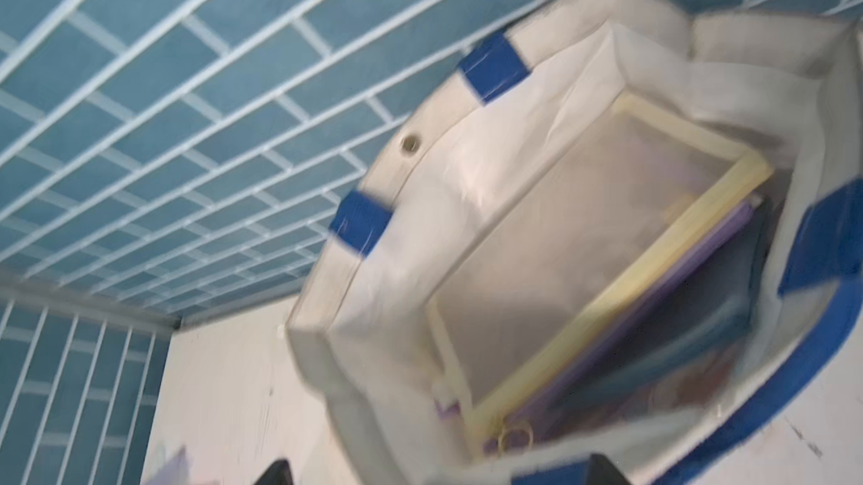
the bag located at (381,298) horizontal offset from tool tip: Left 3.7 cm.
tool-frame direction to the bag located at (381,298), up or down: Down.
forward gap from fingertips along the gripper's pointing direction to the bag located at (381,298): 20.4 cm.
